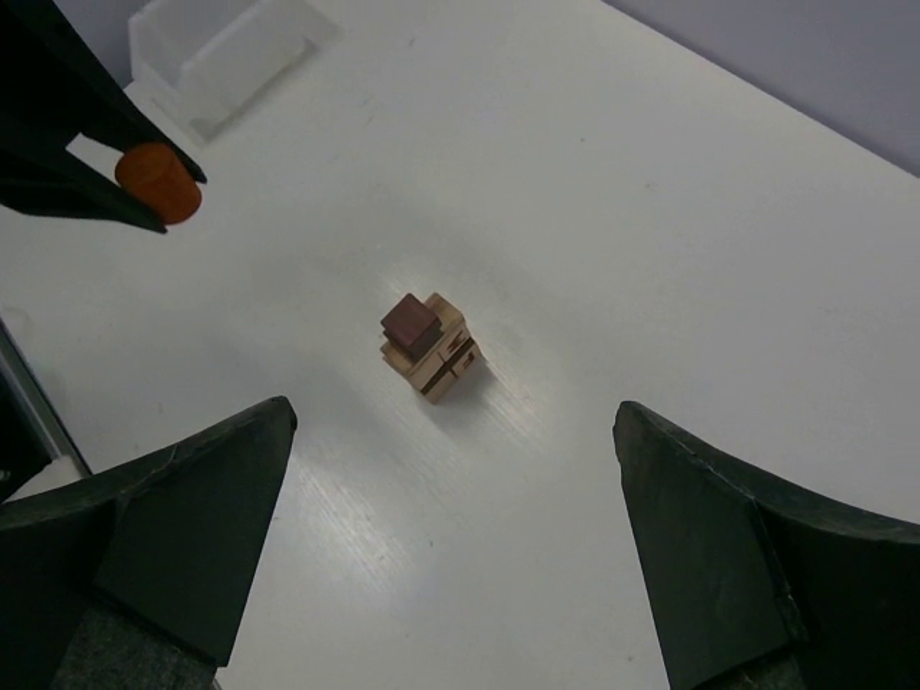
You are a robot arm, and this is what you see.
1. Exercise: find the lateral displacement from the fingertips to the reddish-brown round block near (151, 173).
148 millimeters to the left, roughly.
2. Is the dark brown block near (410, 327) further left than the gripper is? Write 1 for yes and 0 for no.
1
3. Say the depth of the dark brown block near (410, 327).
Roughly 378 millimeters from the viewpoint.
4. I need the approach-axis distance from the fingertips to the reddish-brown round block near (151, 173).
149 millimeters more.
